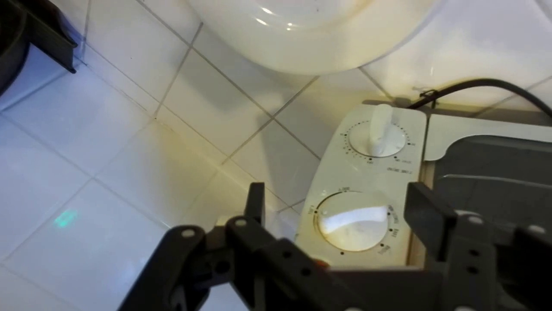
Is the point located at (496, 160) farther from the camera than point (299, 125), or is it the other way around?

Point (299, 125).

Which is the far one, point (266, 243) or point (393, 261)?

Point (393, 261).

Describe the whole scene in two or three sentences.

A white control panel with two round dials sits beside a dark section of an appliance, with black gripper parts in the foreground. White tiles cover the surfaces behind and to the left, and a rounded white object is at the top. A black cord runs along the upper right, and a small green glow shows on the tiles at the left.

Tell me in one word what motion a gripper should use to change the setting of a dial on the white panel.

Twist

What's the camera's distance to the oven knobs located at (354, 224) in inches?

Approx. 7.0 inches.

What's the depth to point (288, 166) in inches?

Approx. 15.8 inches.

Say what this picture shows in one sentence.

A black robotic gripper is positioned near a white appliance panel with two round dials, set against white tiles.

